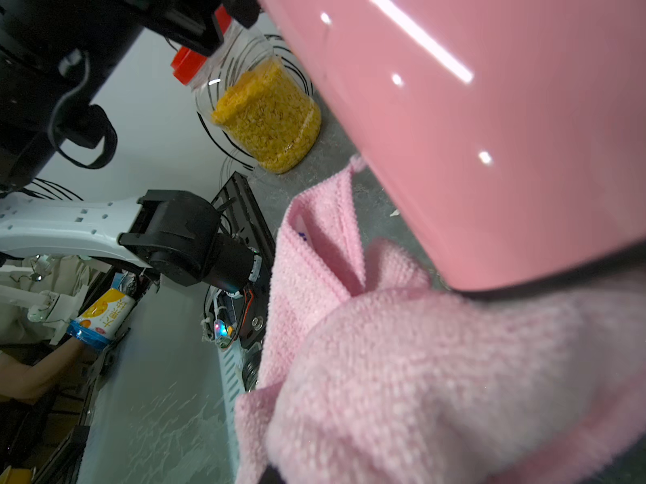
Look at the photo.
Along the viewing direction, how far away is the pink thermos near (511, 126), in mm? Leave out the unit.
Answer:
42
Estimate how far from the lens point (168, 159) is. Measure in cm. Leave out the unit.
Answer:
56.4
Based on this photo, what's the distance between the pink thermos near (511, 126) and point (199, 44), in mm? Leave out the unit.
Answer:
163
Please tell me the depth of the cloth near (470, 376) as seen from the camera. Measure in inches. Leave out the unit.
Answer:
2.0
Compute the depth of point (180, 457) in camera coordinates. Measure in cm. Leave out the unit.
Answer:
31.5
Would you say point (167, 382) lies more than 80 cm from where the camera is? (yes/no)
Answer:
no
